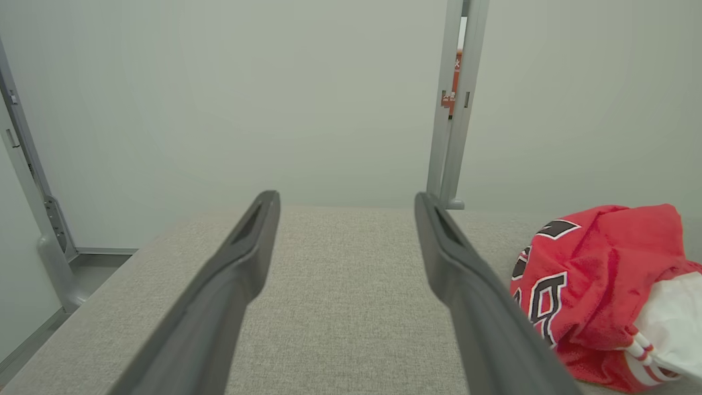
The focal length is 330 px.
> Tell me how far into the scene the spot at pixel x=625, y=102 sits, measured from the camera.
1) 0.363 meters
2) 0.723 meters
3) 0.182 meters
2
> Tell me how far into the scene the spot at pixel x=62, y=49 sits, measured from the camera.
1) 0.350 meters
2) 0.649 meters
2
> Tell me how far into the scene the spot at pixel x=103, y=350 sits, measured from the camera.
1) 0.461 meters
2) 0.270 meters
2
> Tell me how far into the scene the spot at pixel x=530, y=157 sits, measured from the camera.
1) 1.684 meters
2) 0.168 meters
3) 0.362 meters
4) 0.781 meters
4
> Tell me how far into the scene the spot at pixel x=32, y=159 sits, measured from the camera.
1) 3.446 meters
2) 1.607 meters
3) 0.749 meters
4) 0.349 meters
3
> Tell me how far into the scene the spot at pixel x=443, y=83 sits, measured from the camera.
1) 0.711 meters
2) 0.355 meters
1
